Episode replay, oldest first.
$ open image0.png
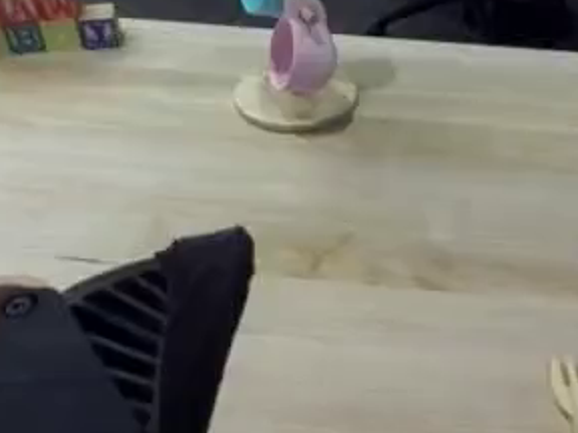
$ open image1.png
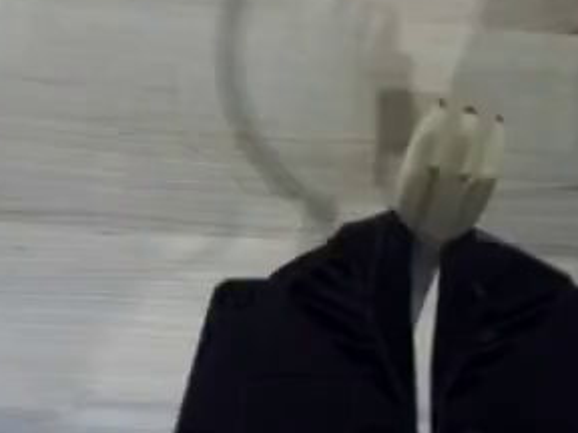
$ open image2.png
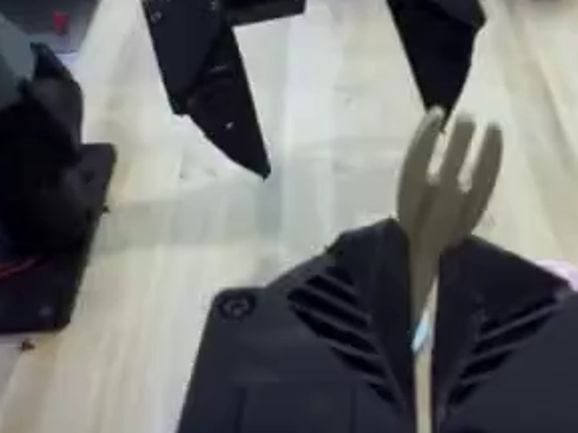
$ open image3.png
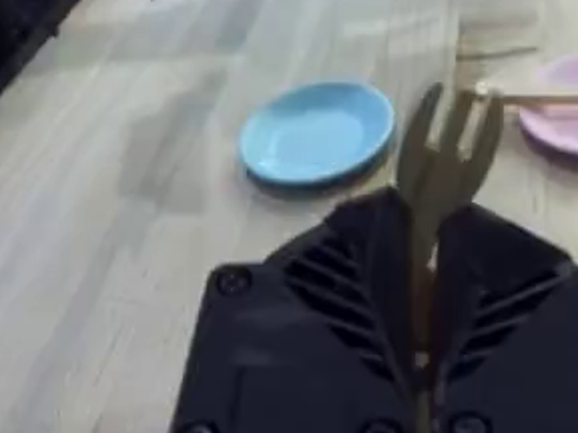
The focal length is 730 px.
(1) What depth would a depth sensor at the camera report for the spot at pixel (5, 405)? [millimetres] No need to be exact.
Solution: 303 mm
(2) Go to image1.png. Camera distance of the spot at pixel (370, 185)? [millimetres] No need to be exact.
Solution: 288 mm
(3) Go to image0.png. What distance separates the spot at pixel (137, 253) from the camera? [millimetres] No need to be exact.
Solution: 502 mm
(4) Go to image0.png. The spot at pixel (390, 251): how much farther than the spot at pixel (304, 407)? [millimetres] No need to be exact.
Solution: 79 mm
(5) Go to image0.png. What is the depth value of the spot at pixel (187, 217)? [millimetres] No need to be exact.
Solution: 524 mm
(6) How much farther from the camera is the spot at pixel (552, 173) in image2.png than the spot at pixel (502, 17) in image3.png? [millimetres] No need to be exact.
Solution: 195 mm
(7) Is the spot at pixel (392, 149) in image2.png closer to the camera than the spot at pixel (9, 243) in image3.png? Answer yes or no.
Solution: no
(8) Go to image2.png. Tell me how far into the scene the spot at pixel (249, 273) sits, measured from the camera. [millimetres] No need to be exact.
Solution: 586 mm
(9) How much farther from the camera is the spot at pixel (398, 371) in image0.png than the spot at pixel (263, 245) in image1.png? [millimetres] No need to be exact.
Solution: 110 mm
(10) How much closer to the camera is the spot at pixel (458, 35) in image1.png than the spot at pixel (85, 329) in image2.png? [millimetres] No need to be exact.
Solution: 307 mm
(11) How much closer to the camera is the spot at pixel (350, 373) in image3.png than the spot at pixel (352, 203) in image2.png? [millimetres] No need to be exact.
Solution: 505 mm
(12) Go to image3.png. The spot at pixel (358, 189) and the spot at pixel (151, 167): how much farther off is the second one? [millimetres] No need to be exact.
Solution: 65 mm
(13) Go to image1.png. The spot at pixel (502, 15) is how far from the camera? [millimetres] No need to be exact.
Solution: 252 mm
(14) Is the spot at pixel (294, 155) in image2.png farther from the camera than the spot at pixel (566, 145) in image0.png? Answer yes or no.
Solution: yes
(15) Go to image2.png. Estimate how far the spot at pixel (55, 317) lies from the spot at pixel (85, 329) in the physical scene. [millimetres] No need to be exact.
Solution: 22 mm
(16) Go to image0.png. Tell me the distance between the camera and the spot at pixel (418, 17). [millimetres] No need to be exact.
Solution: 2406 mm
